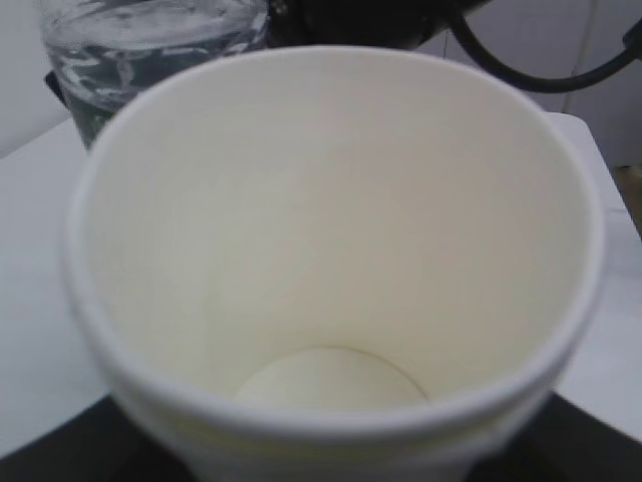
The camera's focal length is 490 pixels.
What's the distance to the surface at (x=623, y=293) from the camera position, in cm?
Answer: Approximately 31.1 centimeters.
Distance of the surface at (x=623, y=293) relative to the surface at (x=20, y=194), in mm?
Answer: The distance is about 473 millimeters.
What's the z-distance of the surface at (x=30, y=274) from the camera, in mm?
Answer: I'd estimate 344 millimeters.
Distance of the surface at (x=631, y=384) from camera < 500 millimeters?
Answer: yes
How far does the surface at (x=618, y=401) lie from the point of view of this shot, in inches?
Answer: Maybe 9.8 inches.
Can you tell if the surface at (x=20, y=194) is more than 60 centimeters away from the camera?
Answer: no
